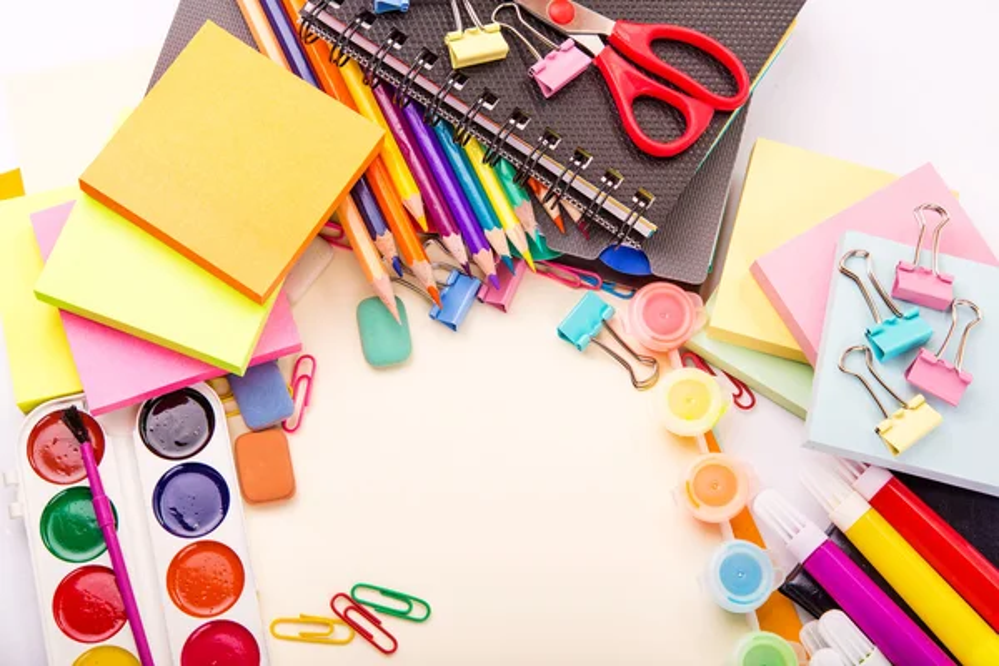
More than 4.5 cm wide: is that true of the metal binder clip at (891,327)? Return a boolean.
False
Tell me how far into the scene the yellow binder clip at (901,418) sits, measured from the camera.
About 56.7 cm from the camera.
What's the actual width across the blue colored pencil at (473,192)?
The blue colored pencil at (473,192): about 0.7 cm.
